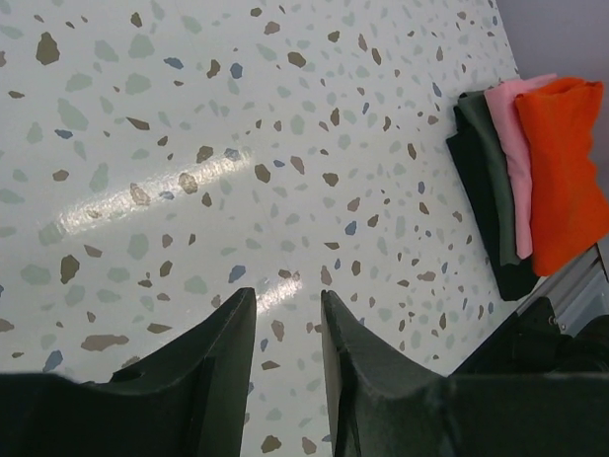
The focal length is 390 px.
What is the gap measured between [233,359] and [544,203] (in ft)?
1.572

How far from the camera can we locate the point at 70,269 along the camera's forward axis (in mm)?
280

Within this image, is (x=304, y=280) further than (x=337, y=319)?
Yes

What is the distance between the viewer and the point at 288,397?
1.165 feet

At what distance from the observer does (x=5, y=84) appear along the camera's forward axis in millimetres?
271

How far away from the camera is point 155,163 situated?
1.039 ft

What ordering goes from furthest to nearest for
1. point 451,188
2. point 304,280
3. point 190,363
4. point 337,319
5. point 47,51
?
point 451,188 > point 304,280 > point 47,51 > point 337,319 > point 190,363

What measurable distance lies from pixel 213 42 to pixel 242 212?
15.8cm

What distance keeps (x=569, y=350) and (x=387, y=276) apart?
227 millimetres

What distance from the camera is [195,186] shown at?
0.332m

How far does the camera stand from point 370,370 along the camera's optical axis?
2.86 inches

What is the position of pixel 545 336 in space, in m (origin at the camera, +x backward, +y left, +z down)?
(-0.480, -0.307, 0.137)

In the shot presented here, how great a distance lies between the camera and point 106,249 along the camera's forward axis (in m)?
0.292

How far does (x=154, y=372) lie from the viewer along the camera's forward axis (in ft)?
0.233

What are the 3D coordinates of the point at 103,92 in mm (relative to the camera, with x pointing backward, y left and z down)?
(-302, 158, -107)

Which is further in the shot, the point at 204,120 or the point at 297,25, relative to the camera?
the point at 297,25

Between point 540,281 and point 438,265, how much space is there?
0.224m

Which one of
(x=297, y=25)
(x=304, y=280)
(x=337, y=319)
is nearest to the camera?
(x=337, y=319)

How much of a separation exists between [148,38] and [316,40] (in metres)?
0.173

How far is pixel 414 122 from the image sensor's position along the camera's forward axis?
0.475 metres

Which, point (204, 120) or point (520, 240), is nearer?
point (204, 120)

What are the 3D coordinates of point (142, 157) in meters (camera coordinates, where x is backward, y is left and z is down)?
(-0.312, 0.131, -0.057)

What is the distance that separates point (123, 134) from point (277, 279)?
0.180 m
